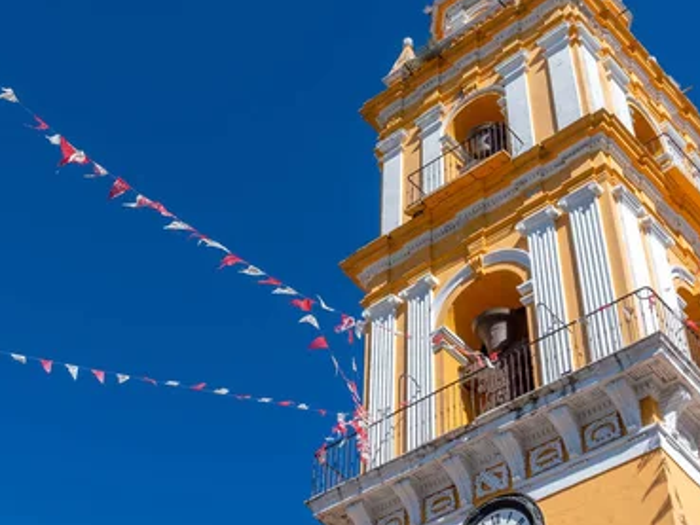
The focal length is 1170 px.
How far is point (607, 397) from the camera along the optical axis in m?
11.4

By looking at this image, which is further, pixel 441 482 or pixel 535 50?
pixel 535 50

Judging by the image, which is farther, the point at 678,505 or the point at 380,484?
the point at 380,484

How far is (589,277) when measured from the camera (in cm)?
1270

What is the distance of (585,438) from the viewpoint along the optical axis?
37.4 ft

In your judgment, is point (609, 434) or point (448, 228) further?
point (448, 228)

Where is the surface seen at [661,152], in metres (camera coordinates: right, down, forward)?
(4.42, -1.57, 16.80)

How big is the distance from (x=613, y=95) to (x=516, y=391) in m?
5.19

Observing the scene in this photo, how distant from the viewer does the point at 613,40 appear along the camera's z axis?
17.5 metres

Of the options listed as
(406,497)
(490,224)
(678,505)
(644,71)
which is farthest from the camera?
(644,71)

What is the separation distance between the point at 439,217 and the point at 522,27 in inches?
147

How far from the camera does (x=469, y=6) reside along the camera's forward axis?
20.5m

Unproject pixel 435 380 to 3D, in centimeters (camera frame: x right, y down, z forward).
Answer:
(97, 134, 1348)

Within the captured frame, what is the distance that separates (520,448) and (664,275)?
2923 millimetres

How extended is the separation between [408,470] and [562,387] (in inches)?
74.2

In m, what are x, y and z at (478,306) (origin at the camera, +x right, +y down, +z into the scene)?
(1.59, 0.54, 14.57)

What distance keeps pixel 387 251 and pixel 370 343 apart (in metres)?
1.44

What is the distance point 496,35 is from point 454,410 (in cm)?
681

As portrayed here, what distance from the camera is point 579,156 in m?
14.0

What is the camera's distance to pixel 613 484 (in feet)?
35.5

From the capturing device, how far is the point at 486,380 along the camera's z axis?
13.5 metres

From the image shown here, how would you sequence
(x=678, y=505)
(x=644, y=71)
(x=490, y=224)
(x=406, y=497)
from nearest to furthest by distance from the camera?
(x=678, y=505)
(x=406, y=497)
(x=490, y=224)
(x=644, y=71)

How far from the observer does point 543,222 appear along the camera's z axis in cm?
1375
